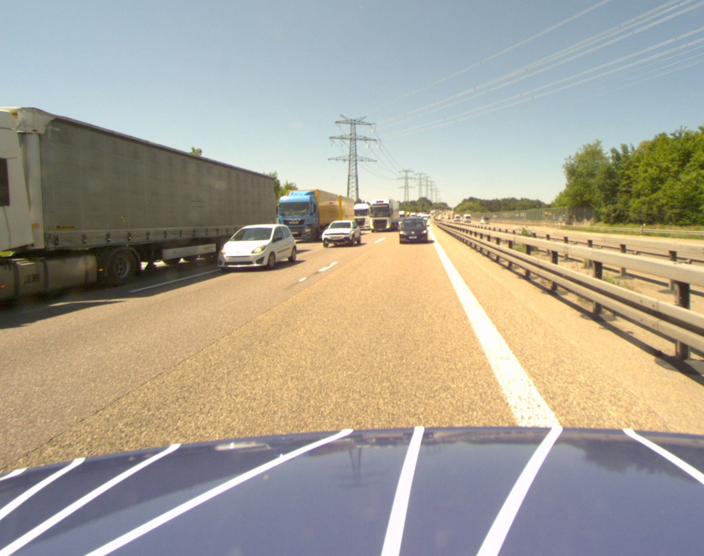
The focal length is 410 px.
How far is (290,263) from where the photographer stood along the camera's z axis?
16098mm

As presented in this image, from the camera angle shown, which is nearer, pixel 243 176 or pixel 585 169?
pixel 243 176

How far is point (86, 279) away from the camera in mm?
10701

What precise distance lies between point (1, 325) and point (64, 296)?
10.5 ft

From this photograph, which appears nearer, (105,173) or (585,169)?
(105,173)

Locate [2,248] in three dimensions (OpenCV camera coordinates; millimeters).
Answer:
(-6330, -658, 8794)

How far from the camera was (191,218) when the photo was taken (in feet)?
48.0

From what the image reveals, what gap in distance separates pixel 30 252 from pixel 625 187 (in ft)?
196

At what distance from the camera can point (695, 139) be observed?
39025 mm

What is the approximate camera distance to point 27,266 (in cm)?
953

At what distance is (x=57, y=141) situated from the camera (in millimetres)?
9585

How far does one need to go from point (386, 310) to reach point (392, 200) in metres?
43.3

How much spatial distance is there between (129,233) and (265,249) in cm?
358

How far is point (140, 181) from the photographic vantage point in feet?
40.0

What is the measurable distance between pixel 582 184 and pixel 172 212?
64.5m

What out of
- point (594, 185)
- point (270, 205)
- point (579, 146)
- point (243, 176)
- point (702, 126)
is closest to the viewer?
point (243, 176)

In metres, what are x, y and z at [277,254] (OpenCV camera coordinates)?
(-2.33, -0.86, 14.28)

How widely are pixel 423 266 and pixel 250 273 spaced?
5.76 m

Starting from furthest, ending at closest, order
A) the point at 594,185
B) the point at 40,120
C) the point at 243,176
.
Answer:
1. the point at 594,185
2. the point at 243,176
3. the point at 40,120

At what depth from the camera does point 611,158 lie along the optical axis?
57478 mm

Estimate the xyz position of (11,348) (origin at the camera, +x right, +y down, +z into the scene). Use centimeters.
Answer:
(-469, 91, 689)

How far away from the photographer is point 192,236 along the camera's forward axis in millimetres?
14657

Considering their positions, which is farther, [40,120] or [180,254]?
[180,254]
